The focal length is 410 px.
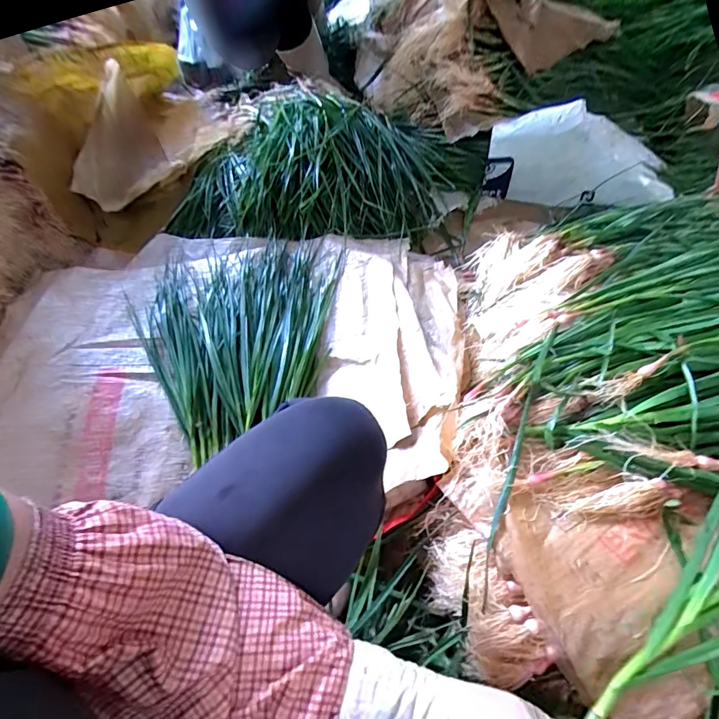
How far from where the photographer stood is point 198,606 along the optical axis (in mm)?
278

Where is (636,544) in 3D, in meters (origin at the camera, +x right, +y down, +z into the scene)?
(0.298, 0.199, 0.441)

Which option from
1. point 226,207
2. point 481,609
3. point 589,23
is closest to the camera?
point 481,609

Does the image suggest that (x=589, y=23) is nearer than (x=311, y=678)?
No

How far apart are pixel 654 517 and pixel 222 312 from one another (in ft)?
2.48

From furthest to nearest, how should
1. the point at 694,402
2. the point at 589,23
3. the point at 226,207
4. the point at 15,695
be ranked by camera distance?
the point at 589,23 > the point at 226,207 > the point at 694,402 > the point at 15,695

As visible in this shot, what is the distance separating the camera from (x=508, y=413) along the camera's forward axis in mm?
536

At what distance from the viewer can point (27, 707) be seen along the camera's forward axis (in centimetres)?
18.0

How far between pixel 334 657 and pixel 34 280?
983 mm

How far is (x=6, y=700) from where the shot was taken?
17.4cm

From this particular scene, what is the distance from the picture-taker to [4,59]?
90.0 centimetres

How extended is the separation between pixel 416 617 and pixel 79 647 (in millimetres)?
483

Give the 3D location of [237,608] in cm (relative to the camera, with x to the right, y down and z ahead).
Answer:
(-8.6, 17.5, 28.8)

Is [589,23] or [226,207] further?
[589,23]

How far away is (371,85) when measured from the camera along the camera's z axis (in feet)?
4.37

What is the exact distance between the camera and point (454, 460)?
533 mm

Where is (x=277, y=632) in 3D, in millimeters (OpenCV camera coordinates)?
(-57, 189, 285)

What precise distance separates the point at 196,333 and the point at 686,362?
0.79 metres

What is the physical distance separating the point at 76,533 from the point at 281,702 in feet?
0.55

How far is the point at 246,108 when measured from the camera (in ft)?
3.54

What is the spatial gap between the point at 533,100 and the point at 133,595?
4.614ft

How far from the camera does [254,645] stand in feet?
0.91

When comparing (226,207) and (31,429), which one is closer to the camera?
(31,429)
